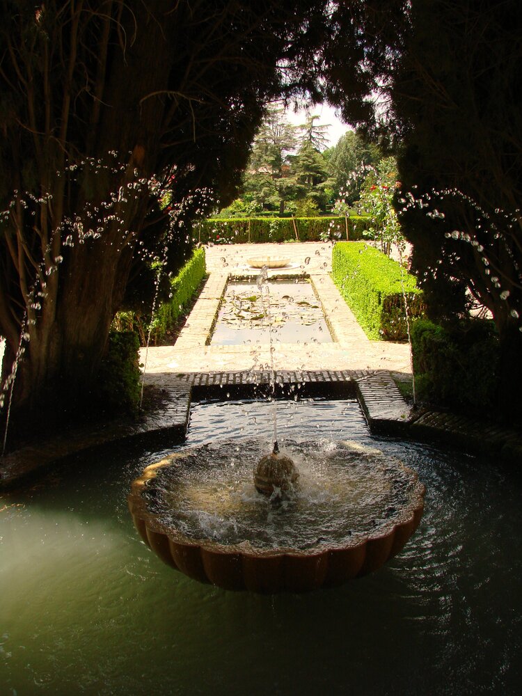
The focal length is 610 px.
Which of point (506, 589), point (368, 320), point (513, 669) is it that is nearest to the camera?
point (513, 669)

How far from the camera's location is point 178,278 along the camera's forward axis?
10805 mm

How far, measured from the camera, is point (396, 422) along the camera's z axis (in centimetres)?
533

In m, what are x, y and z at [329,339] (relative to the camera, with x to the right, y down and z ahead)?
(1.05, -0.12, 9.33)

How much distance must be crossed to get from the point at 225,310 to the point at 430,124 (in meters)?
7.71

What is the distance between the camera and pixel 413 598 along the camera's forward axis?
3.10 meters

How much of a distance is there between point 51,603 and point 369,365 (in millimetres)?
4849

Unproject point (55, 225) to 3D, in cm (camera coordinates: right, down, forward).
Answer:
(-171, -102, 503)

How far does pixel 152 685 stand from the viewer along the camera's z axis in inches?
102

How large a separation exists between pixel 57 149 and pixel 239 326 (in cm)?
591

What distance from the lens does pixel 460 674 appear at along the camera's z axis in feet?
8.50

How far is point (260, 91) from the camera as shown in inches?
231

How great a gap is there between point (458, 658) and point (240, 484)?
1.53m

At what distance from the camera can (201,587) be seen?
3.26 meters

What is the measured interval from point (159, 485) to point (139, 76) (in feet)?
11.0

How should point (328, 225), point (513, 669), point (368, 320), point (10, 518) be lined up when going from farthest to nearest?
point (328, 225) → point (368, 320) → point (10, 518) → point (513, 669)

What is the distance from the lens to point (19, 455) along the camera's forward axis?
4777mm

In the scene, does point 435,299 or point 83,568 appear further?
point 435,299

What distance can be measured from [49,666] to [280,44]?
526 centimetres

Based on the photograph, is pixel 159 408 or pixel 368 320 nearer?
pixel 159 408

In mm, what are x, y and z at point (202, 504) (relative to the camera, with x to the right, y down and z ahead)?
(-330, 888, 3447)

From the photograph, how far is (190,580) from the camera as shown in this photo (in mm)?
3320

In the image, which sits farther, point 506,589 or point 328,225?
point 328,225
